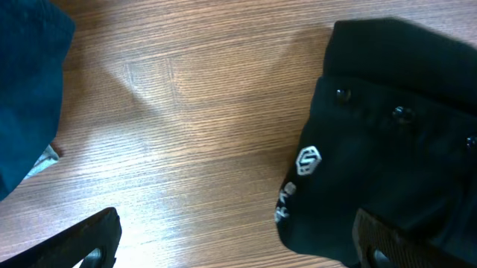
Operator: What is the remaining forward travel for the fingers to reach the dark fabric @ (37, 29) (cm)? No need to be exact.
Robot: 10
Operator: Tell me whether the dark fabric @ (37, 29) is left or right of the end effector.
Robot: left
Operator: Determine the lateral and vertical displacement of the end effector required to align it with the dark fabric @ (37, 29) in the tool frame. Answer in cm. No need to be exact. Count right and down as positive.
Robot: [-13, -7]
